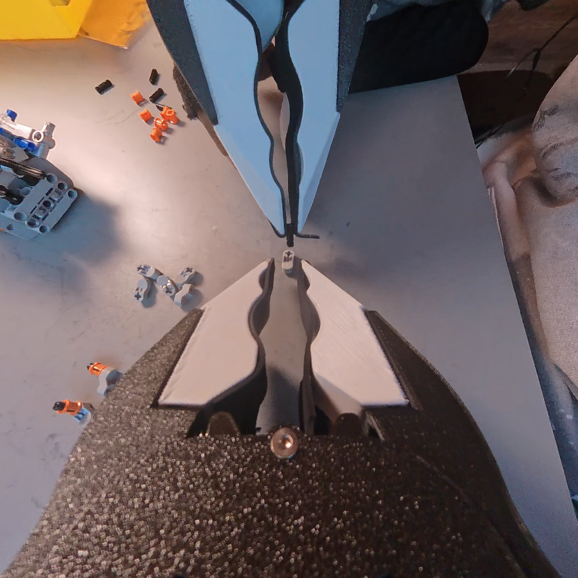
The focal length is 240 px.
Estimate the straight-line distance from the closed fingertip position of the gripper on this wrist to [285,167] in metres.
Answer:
0.092

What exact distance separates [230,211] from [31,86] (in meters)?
0.249

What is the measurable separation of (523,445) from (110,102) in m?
0.397

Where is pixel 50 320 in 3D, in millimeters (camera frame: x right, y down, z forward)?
(-160, 21, 163)

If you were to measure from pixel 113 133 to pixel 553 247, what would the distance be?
33.4 centimetres

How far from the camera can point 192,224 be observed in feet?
0.595

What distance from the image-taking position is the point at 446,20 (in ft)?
0.676

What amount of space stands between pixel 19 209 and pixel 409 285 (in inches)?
10.28

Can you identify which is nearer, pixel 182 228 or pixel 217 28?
pixel 217 28

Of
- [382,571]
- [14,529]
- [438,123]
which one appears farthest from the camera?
[438,123]

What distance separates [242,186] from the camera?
19.0cm

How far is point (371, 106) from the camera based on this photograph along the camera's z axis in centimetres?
20.9

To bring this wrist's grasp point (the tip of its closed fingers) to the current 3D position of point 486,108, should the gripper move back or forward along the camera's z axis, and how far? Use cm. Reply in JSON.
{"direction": "forward", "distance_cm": 15.2}

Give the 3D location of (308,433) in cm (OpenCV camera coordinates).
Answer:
(1.1, 8.1, 13.6)

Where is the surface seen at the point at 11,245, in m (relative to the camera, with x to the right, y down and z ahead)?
(-0.207, -0.032, 0.181)

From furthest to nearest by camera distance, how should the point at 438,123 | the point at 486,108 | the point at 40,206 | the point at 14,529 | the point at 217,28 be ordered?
the point at 486,108 → the point at 438,123 → the point at 40,206 → the point at 14,529 → the point at 217,28

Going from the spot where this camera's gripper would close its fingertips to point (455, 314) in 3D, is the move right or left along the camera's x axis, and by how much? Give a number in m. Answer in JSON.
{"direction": "right", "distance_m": 0.106}

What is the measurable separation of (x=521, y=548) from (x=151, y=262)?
7.92 inches

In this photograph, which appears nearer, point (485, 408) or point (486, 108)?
point (485, 408)

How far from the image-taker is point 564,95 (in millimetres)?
160

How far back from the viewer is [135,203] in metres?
0.189

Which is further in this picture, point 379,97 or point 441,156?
point 379,97

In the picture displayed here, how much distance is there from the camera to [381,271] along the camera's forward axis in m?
0.164

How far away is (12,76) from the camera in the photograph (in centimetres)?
23.7

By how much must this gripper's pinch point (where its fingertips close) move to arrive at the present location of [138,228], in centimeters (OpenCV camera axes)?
(-11.3, -3.1, 2.9)

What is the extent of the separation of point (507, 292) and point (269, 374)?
0.160 m

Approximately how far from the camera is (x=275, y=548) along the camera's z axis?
0.128 ft
